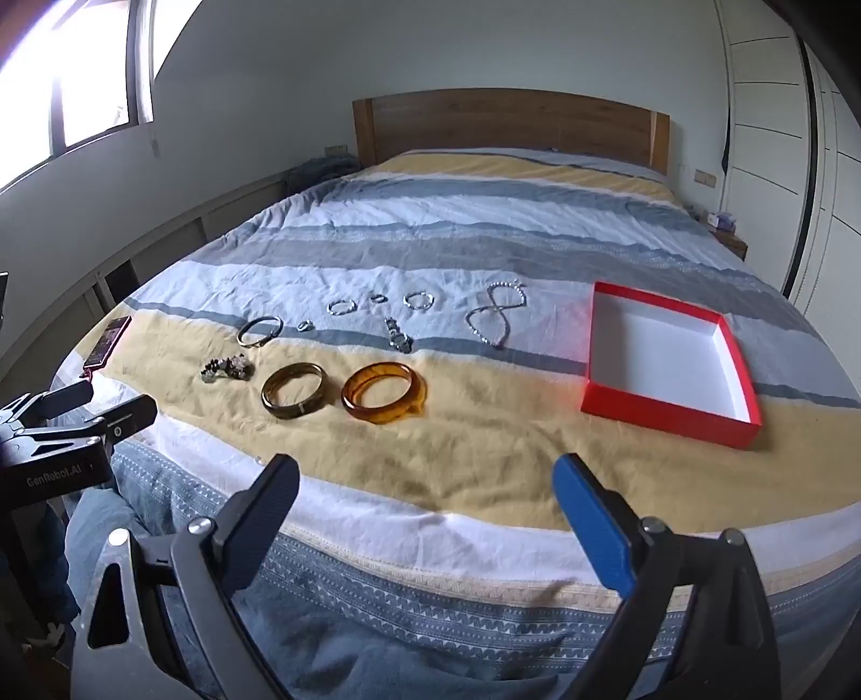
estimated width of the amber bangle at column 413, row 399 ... 7.6 centimetres
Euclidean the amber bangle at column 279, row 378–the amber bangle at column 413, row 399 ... 15.5 centimetres
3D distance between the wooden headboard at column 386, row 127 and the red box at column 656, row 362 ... 194.9 centimetres
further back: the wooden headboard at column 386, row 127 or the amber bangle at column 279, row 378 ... the wooden headboard
